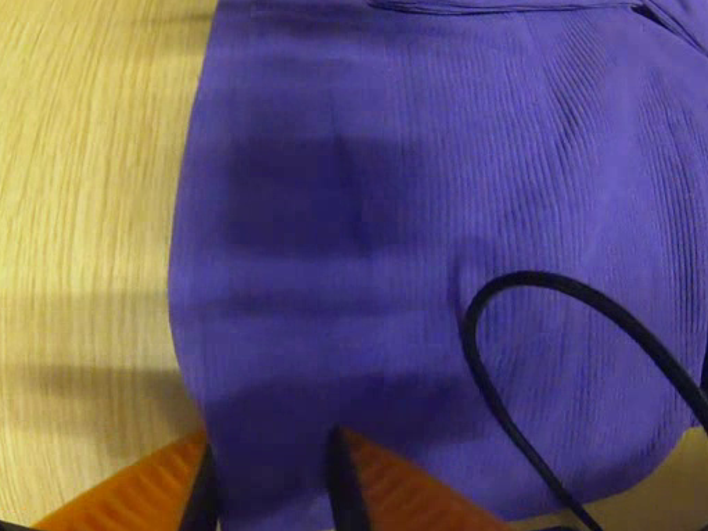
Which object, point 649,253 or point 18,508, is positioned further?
point 649,253

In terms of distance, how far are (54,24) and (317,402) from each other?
0.232 metres

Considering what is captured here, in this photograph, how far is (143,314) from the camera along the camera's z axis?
0.141 metres

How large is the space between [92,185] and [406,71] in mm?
137

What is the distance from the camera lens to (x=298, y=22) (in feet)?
0.535

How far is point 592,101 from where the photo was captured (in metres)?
0.180

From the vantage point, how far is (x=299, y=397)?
14.4 cm

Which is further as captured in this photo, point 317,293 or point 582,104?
point 582,104

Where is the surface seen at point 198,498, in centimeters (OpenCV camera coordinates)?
(-3.7, 6.9, 9.5)

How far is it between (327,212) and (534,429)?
127 mm

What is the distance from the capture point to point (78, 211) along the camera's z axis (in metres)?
0.142

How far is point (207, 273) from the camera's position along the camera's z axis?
144mm

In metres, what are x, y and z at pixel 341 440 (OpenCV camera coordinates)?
(-0.002, 0.066, 0.137)

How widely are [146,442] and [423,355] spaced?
0.106 metres

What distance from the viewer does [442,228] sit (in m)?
0.159

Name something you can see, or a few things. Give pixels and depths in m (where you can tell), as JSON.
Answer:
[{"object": "black cable", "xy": [656, 348]}, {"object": "purple knit garment", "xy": [467, 158], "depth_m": 0.166}]

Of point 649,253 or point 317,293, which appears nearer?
point 317,293

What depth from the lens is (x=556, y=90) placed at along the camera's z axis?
0.180 m
